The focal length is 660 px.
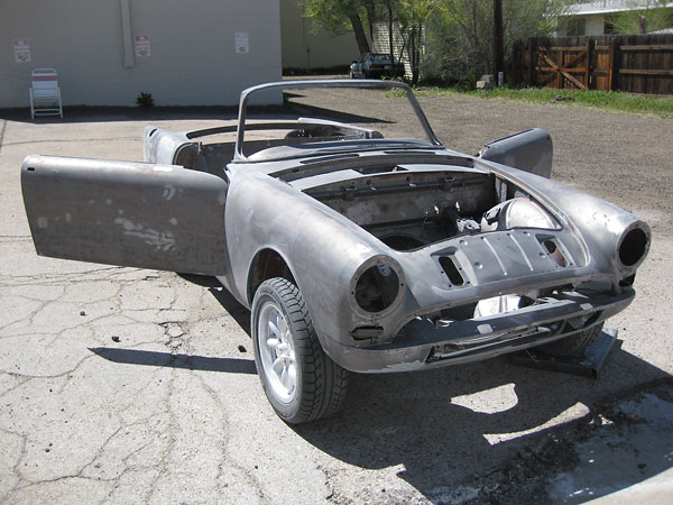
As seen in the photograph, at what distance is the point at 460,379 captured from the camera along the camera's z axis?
3.63 metres

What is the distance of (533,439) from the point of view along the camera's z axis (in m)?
3.06

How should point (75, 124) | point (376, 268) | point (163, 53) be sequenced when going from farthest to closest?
point (163, 53) > point (75, 124) > point (376, 268)

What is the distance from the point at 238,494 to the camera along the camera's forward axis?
2703 mm

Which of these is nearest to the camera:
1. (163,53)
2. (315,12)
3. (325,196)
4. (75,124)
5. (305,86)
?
(325,196)

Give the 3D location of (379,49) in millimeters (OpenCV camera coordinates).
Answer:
(2475, -11606, 37594)

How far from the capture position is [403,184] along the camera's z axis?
3.95 meters

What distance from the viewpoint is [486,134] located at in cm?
1273

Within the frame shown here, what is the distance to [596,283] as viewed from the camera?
318 centimetres

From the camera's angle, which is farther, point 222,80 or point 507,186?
point 222,80

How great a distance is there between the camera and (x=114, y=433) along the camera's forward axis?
3.12 meters

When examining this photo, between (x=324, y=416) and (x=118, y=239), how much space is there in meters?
1.62

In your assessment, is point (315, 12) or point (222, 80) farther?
point (315, 12)

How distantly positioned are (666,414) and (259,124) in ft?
13.1

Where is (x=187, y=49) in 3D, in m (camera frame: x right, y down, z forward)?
(-4.17, -5.69, 18.42)

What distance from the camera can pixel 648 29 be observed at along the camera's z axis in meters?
33.1

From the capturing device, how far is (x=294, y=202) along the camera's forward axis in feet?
10.5

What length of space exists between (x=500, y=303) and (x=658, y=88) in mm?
18205

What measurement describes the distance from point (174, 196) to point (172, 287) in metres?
1.49

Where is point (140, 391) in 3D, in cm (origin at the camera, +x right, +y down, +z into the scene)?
(-105, 74, 351)

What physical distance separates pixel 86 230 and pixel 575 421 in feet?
9.31

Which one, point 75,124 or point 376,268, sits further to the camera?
point 75,124

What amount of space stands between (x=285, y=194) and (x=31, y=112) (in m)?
14.7
